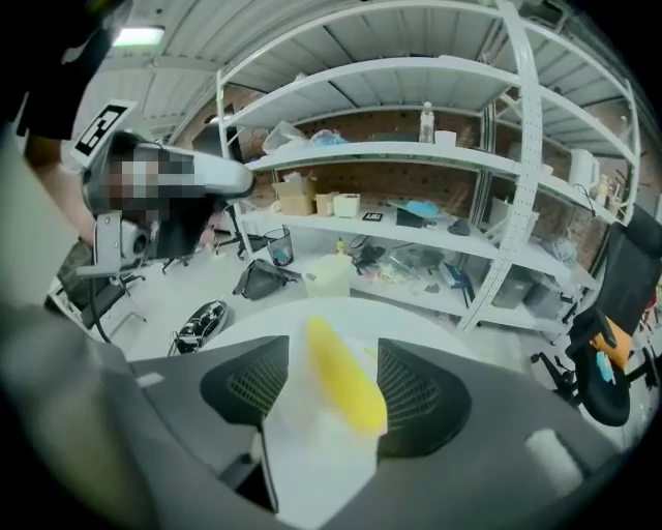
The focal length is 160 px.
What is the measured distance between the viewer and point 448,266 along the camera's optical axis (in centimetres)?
99.2

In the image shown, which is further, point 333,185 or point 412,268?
point 333,185

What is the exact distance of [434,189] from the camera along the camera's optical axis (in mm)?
1034

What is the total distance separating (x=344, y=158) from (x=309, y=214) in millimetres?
554

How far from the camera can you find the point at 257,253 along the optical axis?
153.1 centimetres

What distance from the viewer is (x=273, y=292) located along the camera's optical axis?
1.292 metres

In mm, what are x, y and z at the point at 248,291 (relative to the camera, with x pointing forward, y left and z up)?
(1175, 683, -241)

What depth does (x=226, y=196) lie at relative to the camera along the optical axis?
107mm

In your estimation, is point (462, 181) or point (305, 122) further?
point (305, 122)

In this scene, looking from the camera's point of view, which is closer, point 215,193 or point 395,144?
point 215,193

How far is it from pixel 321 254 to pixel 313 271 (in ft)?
1.975

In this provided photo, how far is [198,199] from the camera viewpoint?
0.311 ft

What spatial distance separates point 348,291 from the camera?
95.0 cm

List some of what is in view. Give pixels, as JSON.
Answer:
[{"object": "corn cob", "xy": [348, 392]}]

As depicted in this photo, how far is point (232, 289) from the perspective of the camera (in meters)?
1.332

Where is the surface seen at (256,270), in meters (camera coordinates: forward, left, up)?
(1.343, 0.699, -0.081)

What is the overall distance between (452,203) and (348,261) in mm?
970

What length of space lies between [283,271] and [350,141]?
4.284ft
